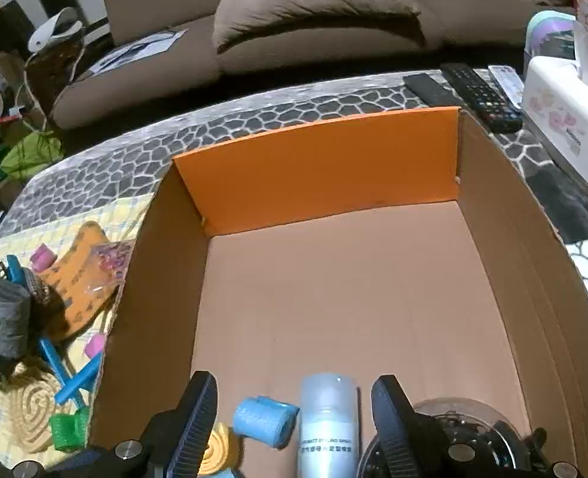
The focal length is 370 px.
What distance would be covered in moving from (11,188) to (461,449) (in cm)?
177.3

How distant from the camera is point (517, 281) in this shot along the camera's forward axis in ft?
0.678

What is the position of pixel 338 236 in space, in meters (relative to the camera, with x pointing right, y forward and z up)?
(0.038, 0.311, 0.002)

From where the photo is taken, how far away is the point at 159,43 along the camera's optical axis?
1015 mm

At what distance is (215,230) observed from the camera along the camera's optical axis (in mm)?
337

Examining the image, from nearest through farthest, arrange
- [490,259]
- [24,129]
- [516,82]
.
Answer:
[490,259] < [516,82] < [24,129]

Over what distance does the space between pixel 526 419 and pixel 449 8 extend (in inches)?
41.74

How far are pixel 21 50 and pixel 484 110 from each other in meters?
1.930

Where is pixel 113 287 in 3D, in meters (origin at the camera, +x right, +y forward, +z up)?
(-0.167, 0.310, -0.041)

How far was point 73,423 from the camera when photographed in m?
0.228

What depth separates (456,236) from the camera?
11.26 inches

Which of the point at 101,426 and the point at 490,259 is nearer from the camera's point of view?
the point at 101,426

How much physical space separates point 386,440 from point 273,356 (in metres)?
0.168

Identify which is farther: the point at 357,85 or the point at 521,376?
the point at 357,85

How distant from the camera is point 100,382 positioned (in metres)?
0.162

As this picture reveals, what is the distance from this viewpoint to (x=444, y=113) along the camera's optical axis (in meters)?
0.256

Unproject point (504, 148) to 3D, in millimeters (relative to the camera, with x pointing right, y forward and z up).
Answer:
(234, 357, 108)

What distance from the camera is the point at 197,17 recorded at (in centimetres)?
125.9

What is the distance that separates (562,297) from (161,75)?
41.24 inches

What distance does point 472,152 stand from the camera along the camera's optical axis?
25.4 centimetres

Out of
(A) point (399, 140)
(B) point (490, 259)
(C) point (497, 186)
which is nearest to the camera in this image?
(C) point (497, 186)

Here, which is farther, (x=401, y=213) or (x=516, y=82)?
(x=516, y=82)

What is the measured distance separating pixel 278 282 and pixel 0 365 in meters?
0.263
